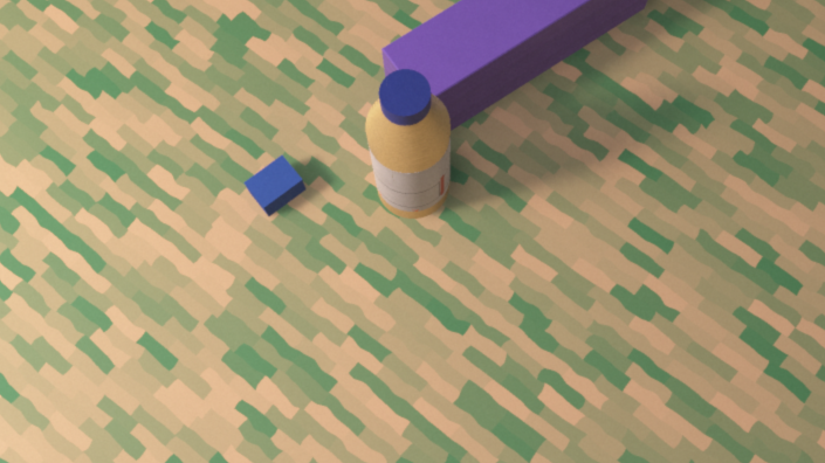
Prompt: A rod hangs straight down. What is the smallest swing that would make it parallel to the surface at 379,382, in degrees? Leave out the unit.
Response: 90

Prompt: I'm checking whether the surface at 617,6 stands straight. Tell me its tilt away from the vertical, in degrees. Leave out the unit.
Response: 0

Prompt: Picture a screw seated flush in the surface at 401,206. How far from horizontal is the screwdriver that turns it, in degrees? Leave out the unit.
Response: 0

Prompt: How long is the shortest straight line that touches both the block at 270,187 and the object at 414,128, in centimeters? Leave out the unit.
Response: 5.2

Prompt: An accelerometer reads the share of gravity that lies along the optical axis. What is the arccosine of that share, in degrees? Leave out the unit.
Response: 19

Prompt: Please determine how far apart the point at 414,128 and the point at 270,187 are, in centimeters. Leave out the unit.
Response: 14.9

